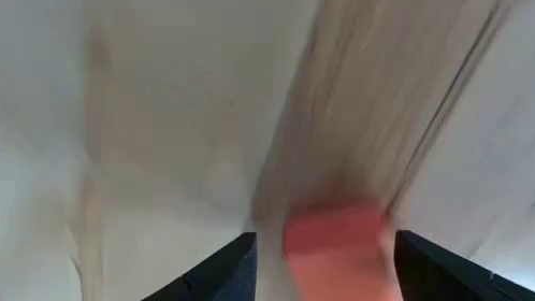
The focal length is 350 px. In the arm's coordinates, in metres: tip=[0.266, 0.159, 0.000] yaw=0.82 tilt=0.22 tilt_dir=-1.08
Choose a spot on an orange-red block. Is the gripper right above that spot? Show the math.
Orange-red block: at (342, 280)
Where the gripper would land: (330, 245)
Error right in the picture: about 0.003 m
Error up in the picture: about -0.006 m
Picture right, in the arm's axes = (cos(yaw), sin(yaw)) = (cos(0.82), sin(0.82)) = (0.682, 0.731)
Picture up, in the arm's axes = (-sin(yaw), cos(yaw)) = (-0.731, 0.682)
Move = error right * picture right + error up * picture up = 0.003 * (0.682, 0.731) + (-0.006) * (-0.731, 0.682) = (0.006, -0.002) m
Goal = tip + move = (0.266, 0.159) + (0.006, -0.002) = (0.272, 0.157) m
Length of the move = sqrt(0.006^2 + (-0.002)^2) = 0.006 m
Lined up (within 0.02 m)? 0.006 < 0.02, so yes
